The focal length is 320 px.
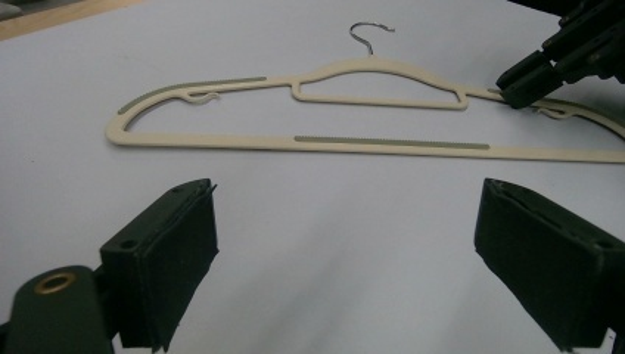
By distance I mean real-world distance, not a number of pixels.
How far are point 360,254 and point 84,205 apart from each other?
169 mm

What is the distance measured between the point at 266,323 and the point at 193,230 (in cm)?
9.6

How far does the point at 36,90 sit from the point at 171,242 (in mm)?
282

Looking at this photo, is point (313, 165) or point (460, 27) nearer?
point (313, 165)

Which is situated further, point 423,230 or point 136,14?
point 136,14

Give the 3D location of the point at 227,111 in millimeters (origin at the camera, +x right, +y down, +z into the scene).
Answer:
(-68, -53, 256)

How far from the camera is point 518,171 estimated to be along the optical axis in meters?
0.233

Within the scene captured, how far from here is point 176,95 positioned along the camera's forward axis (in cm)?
26.5

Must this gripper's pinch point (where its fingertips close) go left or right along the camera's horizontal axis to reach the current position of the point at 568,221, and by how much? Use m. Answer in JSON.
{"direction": "right", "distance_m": 0.046}

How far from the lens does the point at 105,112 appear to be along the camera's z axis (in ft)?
0.810

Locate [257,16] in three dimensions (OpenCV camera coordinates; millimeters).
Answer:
(-64, -183, 363)

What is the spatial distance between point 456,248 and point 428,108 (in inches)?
5.25

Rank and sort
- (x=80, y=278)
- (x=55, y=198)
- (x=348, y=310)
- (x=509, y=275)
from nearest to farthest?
(x=80, y=278) → (x=509, y=275) → (x=348, y=310) → (x=55, y=198)

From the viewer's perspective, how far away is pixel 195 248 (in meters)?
0.082

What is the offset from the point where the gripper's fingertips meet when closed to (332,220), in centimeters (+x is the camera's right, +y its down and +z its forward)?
(0.2, 1.9, 8.4)

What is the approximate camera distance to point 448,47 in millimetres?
344

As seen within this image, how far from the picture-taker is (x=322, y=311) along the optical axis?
0.533ft

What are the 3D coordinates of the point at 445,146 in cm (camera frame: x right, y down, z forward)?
(10.2, -2.3, 24.5)

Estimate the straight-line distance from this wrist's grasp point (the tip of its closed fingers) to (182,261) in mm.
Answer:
57

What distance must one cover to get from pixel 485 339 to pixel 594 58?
211 millimetres

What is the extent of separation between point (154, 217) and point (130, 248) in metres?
0.012

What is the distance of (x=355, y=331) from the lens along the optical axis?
15.8cm

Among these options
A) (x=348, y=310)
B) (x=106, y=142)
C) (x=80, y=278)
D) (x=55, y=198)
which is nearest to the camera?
(x=80, y=278)

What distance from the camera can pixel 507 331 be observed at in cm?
16.1

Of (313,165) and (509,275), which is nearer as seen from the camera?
(509,275)

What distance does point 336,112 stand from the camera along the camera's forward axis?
0.264 meters

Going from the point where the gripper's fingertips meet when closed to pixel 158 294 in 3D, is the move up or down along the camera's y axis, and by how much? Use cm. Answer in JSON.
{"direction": "down", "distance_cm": 1.7}
